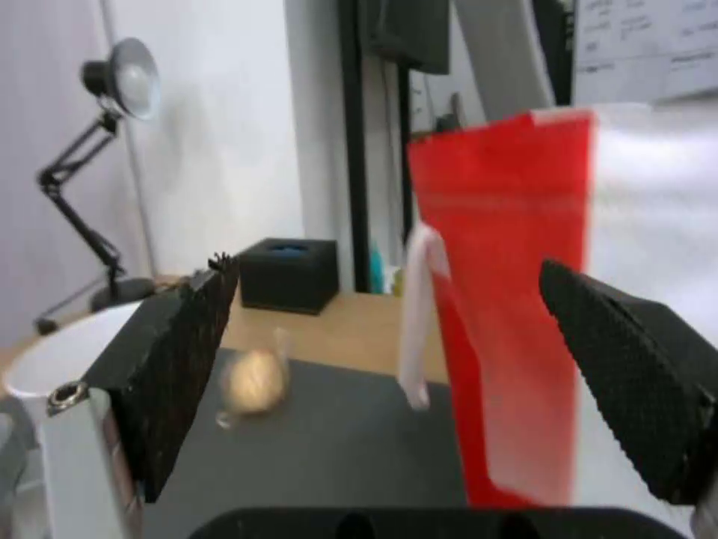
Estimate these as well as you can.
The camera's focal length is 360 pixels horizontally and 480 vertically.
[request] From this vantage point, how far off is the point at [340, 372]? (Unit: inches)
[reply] 23.6 inches
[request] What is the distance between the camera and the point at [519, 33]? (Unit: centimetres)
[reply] 141.5 centimetres
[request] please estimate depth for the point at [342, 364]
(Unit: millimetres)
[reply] 617 millimetres
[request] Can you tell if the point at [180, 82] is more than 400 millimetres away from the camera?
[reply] Yes
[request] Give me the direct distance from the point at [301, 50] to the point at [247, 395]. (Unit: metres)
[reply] 0.621 metres
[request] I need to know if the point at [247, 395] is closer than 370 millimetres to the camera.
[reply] No
